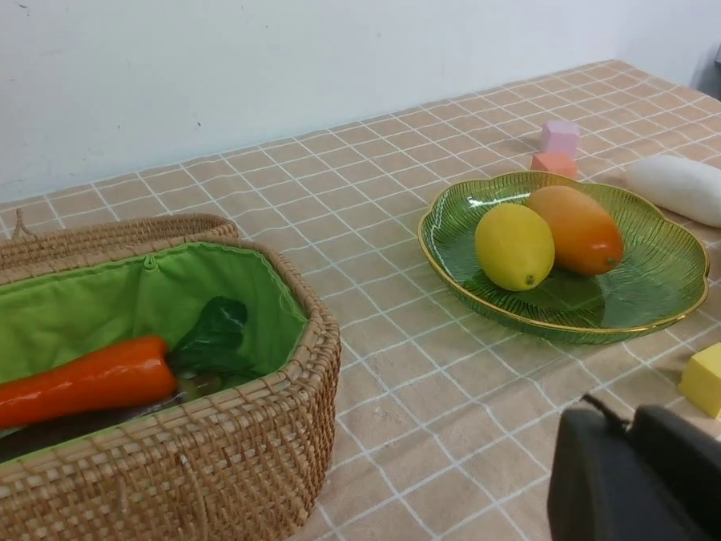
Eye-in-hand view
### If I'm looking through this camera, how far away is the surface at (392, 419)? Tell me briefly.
Close to 0.507 metres.

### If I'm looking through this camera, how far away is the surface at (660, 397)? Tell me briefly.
Close to 0.540 metres.

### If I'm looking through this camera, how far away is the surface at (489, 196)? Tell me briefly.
Close to 0.702 metres.

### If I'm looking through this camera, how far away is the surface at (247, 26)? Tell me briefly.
Close to 0.766 metres.

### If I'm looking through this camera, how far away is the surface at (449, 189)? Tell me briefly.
Close to 0.689 metres.

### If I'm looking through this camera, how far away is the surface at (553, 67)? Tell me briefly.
Close to 1.060 metres.

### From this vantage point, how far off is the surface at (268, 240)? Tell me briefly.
About 0.683 metres from the camera.

